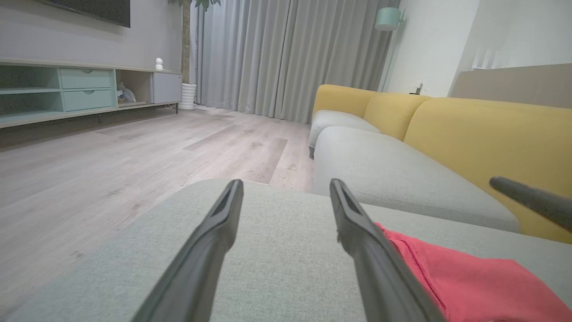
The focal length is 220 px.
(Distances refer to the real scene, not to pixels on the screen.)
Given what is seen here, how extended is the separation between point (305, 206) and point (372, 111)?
2301 millimetres

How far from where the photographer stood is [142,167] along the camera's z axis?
1251 mm

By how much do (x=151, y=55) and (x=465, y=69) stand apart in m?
3.15

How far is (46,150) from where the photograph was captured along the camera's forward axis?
124.6 cm

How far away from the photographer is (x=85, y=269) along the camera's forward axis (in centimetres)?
23.3

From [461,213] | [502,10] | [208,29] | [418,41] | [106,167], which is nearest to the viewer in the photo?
[461,213]

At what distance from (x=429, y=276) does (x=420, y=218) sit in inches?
9.98

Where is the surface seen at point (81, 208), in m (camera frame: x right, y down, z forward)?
(-0.815, 0.153, 0.837)

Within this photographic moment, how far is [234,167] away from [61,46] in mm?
1660

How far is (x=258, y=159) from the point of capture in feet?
5.50

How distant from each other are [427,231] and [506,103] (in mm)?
916

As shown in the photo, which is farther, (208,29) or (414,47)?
(208,29)

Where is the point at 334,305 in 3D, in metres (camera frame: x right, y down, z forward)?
(0.049, 0.137, 0.218)

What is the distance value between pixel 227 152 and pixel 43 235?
1155 mm

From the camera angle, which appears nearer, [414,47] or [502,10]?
[502,10]

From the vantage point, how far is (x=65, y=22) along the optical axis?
60.73 inches

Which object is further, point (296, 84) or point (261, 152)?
point (296, 84)

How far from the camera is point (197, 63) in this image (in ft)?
11.55

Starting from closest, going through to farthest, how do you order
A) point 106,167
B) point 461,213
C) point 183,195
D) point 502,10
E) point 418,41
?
point 183,195
point 461,213
point 106,167
point 502,10
point 418,41

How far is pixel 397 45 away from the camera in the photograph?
2.90 m

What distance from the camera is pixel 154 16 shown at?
8.036 ft

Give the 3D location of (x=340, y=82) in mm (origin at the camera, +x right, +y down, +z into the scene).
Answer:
(865, -1391, 3438)

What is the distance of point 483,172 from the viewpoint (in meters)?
0.82
